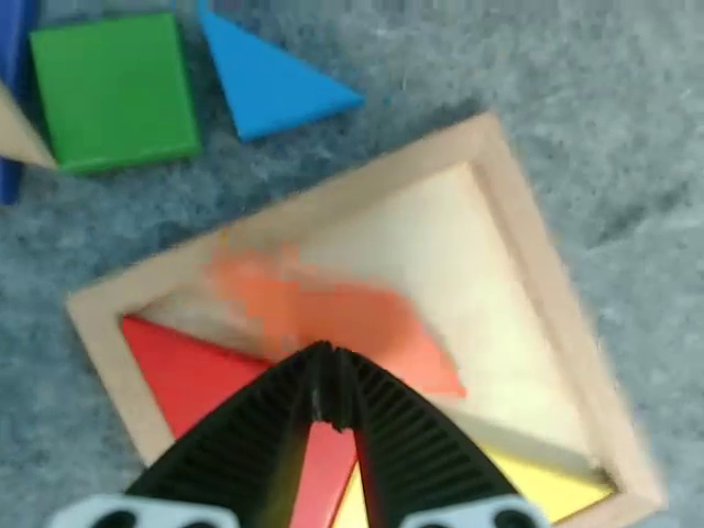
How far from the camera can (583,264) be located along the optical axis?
145 mm

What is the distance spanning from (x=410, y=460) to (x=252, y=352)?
0.203ft

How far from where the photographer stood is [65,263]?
0.434 feet

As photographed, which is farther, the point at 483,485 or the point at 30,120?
the point at 30,120

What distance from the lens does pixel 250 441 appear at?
9.1 centimetres

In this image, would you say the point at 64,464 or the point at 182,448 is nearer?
the point at 182,448

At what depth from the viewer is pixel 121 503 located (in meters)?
0.072

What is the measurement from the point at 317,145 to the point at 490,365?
7.9cm

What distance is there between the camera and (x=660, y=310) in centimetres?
14.7

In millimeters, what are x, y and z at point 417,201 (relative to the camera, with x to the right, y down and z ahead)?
(15, -18, 139)

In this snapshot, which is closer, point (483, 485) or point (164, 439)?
point (483, 485)

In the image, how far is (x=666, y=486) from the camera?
150 millimetres

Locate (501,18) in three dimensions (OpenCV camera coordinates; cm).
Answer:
(3.8, -6.9, 13.9)

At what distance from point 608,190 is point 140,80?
13.0 cm

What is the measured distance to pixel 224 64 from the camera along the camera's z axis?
125mm

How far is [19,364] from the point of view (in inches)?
5.20

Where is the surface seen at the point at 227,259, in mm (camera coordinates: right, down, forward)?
(-36, -1, 129)

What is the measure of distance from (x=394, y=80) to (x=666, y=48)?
0.081 meters

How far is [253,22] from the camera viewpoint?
133mm

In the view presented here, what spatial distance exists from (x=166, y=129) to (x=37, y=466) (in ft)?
0.319

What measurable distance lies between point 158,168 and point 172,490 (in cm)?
8.6
